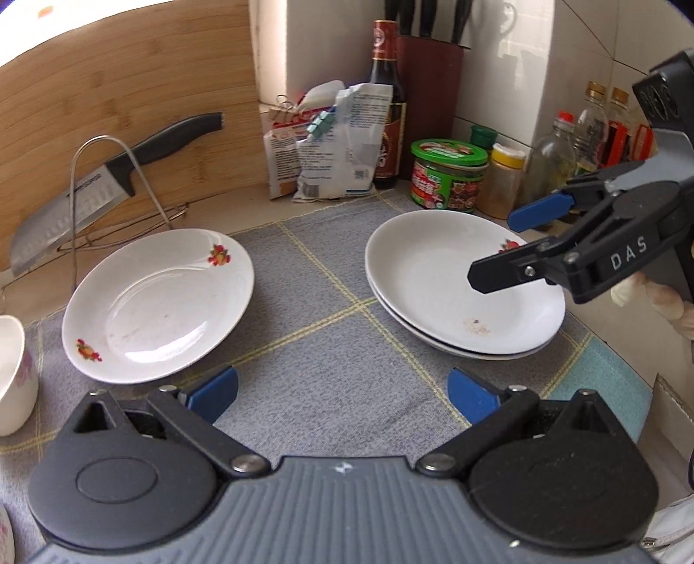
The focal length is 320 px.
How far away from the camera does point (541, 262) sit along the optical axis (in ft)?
0.412

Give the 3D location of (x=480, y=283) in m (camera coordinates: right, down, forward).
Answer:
(0.073, -0.004, 0.162)

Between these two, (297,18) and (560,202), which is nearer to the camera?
(560,202)

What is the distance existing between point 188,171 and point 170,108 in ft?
0.246

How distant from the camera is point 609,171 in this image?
161 mm

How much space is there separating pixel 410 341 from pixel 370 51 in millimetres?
448

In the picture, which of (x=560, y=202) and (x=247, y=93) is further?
(x=247, y=93)

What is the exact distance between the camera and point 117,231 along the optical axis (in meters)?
0.352

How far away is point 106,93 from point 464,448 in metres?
0.401

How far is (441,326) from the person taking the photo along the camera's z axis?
0.253 m

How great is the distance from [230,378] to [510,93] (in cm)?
49.3

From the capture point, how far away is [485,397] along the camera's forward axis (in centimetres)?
10.2

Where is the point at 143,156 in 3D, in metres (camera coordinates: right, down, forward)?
(-0.196, -0.133, 0.253)

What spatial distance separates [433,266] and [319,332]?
13.5 cm

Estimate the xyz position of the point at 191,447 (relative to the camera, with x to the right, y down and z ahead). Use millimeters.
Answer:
(-37, 38, 67)

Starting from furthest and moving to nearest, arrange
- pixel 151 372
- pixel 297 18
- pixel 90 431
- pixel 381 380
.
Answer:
pixel 297 18 > pixel 381 380 > pixel 151 372 > pixel 90 431

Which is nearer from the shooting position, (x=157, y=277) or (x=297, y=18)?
(x=157, y=277)

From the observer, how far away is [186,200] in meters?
0.305

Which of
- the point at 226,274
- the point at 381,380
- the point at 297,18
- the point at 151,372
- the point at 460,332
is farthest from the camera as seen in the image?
the point at 297,18

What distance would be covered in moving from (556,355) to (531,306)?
0.167 feet

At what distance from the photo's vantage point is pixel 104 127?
0.235 metres

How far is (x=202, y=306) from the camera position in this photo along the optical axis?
0.260 m

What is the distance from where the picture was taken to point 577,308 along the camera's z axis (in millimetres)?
285
